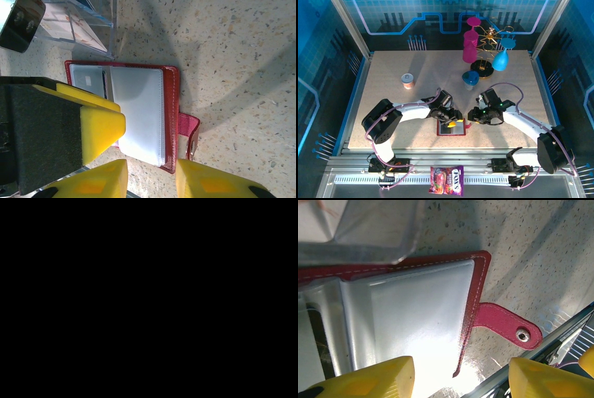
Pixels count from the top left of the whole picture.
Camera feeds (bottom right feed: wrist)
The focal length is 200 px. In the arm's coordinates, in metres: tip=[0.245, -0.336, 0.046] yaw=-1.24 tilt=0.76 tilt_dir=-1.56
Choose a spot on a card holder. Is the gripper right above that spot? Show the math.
Card holder: pixel (411, 314)
Going straight down, the gripper lands at: (429, 335)
Error right in the picture ≈ -0.008 m
Error up in the picture ≈ 0.021 m
Picture right, in the arm's axes = (cos(yaw), sin(yaw)) = (cos(-1.24), sin(-1.24)) = (0.325, -0.946)
Picture up, in the arm's axes = (-sin(yaw), cos(yaw)) = (0.946, 0.325)
Move = error right · picture right + error up · picture up = -0.008 · (0.325, -0.946) + 0.021 · (0.946, 0.325) = (0.017, 0.014) m
New position = tip + move = (0.245, -0.336) + (0.017, 0.014) = (0.262, -0.322) m
Distance to move = √(0.017² + 0.014²) = 0.022 m
Lined up (within 0.02 m)? 0.022 ≥ 0.02, so no
